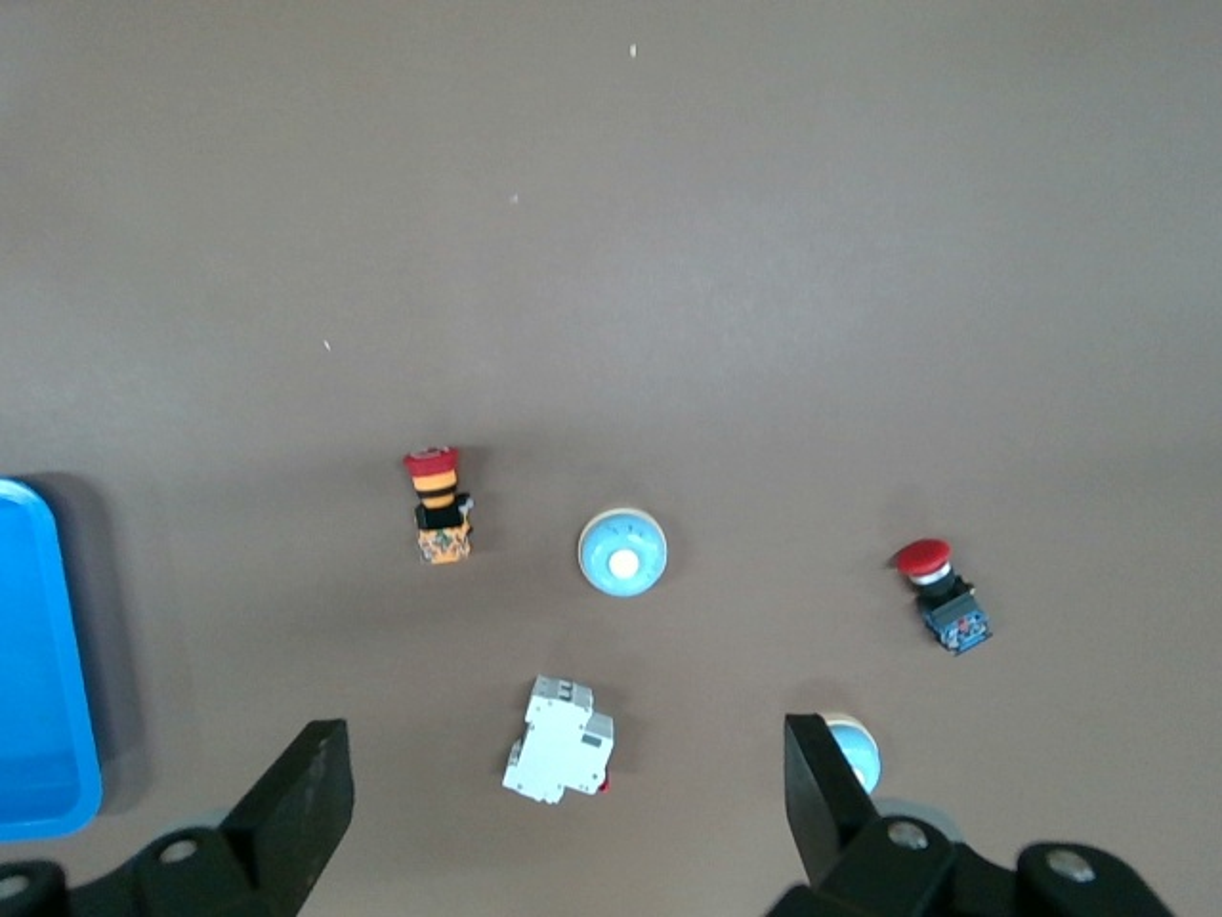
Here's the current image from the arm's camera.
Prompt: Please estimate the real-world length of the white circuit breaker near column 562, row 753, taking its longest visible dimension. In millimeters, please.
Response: About 84 mm, I think.

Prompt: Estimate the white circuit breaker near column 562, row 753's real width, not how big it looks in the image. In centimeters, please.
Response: About 6.0 cm across.

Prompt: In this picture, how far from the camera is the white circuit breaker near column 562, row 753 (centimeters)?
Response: Somewhere near 52.7 cm.

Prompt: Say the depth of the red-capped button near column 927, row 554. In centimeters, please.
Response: Depth: 52.2 cm.

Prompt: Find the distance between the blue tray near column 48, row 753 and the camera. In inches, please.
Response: Somewhere near 21.9 in.

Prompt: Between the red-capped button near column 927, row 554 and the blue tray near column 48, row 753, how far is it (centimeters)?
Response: roughly 67.0 cm

